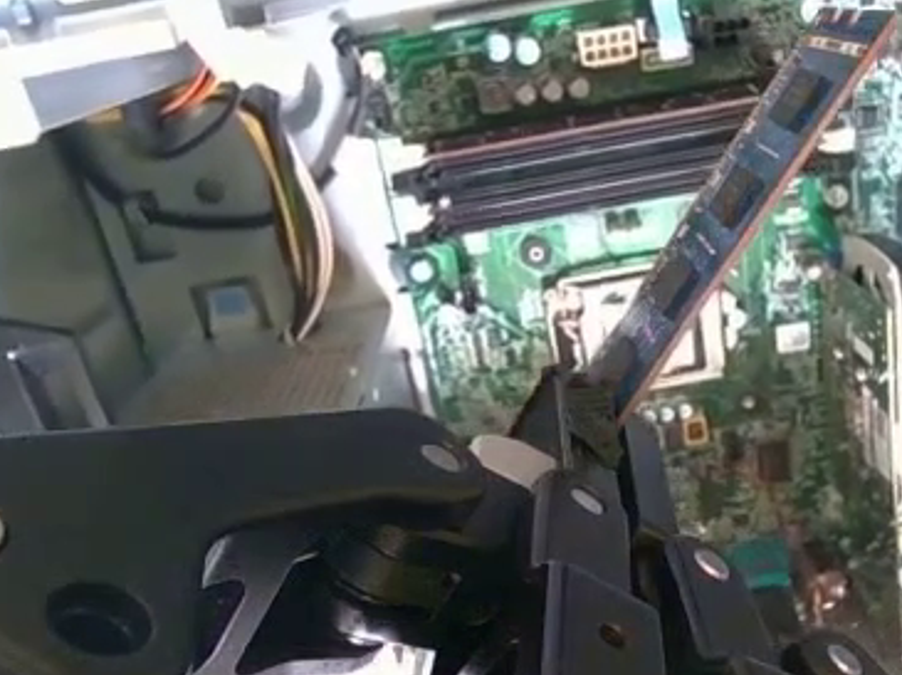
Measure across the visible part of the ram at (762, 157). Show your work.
Physical size ≈ 6.7 cm
Edge pixels: (606, 383), (865, 10)
Apparent size = √((865 - 606)² + (383 - 10)²) = 454 px
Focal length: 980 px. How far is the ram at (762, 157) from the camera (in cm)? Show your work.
Distance from the camera = focal length × physical size / apparent size = 980 × 6.7 / 454 = 14.5 cm
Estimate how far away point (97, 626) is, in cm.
7.1
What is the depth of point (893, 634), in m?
0.38
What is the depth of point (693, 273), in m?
0.15
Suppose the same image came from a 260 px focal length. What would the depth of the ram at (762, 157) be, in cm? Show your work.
Distance from the camera = focal length × physical size / apparent size = 260 × 6.7 / 454 = 3.8 cm
